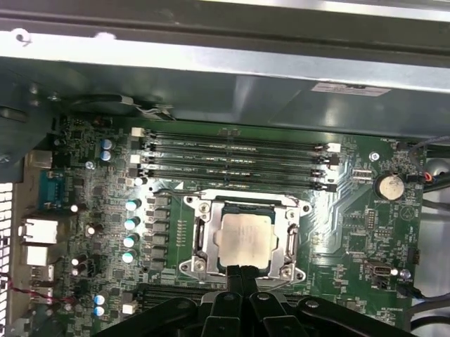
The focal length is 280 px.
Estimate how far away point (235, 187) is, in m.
0.22
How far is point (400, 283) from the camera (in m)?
0.23
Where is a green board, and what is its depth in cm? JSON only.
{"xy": [351, 232], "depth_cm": 22.7}
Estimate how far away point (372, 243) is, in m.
0.23
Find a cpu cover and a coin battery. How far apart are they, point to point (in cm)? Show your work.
Cpu cover: at (200, 241), depth: about 22.1 cm
Coin battery: at (388, 185), depth: about 22.0 cm
Offset in the image plane: about 15.5 cm
Depth offset = 22.1 - 22.0 = 0.1 cm
Total distance = sqrt(offset in the image plane^2 + depth offset^2) = sqrt(15.5^2 + 0.1^2) = 15.5 cm
